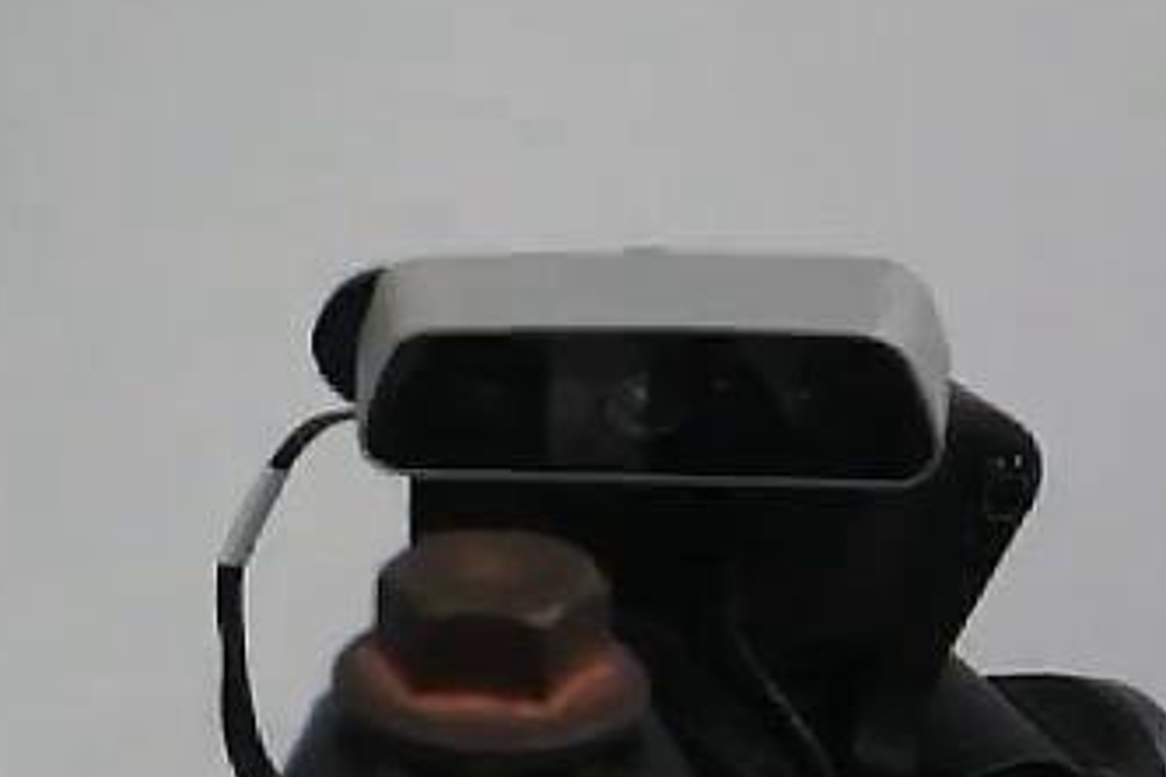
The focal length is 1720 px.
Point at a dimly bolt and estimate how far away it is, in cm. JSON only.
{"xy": [481, 610], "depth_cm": 10.2}
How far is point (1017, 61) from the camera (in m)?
0.614
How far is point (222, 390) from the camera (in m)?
0.726
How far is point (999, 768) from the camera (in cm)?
28.0
